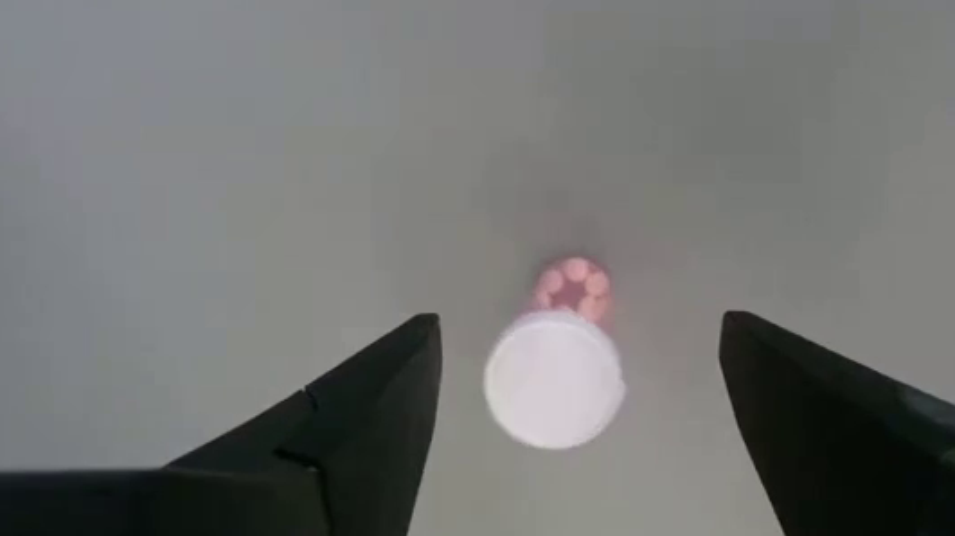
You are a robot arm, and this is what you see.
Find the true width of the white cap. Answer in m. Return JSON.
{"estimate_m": 0.025}
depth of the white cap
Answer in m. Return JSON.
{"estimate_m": 0.108}
